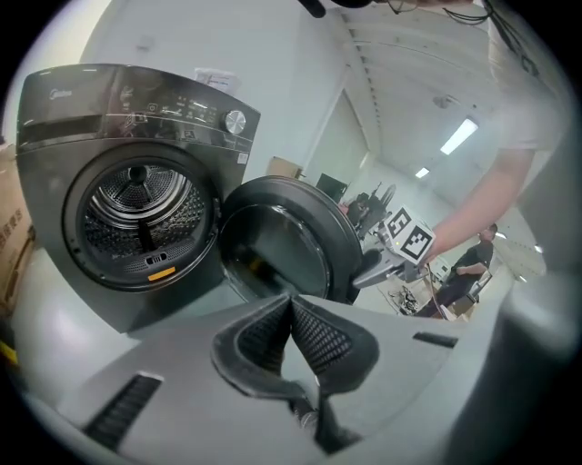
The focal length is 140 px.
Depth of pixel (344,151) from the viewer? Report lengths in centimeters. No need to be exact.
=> 301 centimeters.
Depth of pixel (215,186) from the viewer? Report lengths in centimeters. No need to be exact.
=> 39 centimeters.
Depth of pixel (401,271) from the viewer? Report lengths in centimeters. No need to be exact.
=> 23 centimeters.
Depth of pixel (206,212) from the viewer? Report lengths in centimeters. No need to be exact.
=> 43 centimeters.
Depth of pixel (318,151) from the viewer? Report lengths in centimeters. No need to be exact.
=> 229 centimeters.
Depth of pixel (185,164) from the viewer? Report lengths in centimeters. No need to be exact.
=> 27 centimeters.
